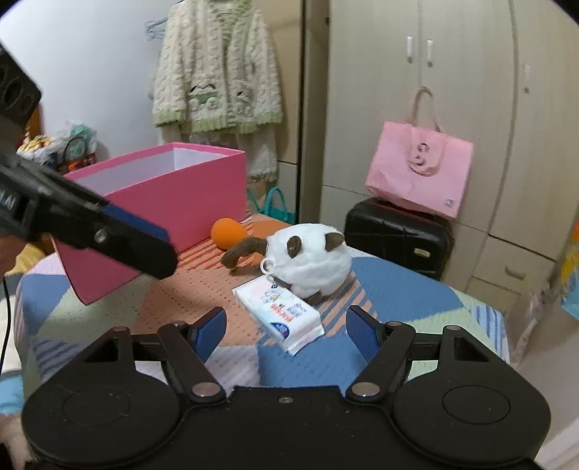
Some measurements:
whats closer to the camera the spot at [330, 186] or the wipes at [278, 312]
wipes at [278, 312]

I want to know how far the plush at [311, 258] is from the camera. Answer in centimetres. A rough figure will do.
24

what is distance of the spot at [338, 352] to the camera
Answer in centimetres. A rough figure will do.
22

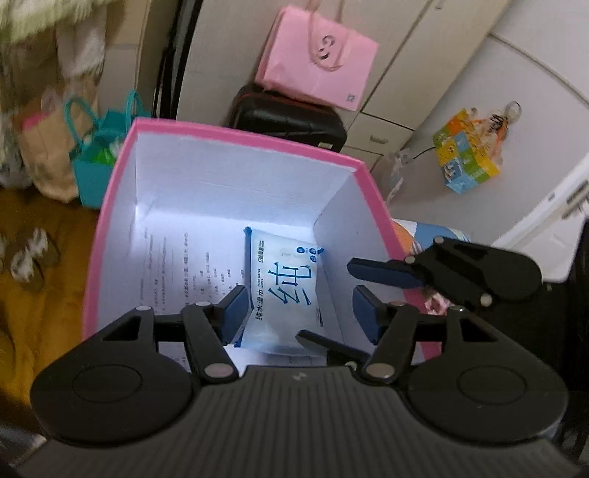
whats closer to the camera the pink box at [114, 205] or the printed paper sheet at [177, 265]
pink box

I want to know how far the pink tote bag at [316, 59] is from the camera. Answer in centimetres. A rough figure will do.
69

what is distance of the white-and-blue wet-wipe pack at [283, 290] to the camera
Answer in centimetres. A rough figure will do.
24

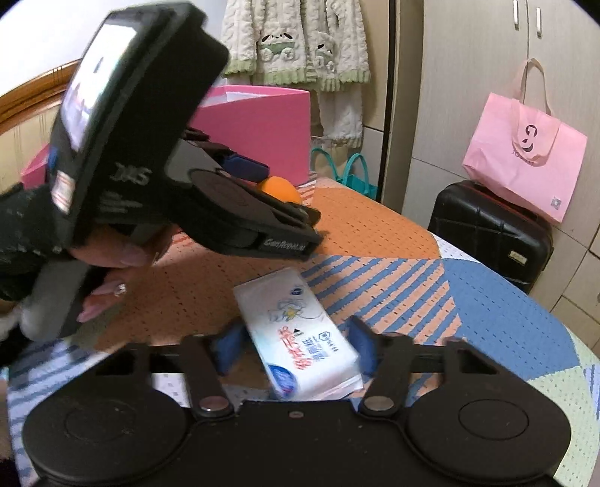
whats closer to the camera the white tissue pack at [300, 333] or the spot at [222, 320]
white tissue pack at [300, 333]

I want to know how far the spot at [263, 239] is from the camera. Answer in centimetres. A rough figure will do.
13

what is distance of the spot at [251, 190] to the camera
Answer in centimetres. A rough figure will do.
15

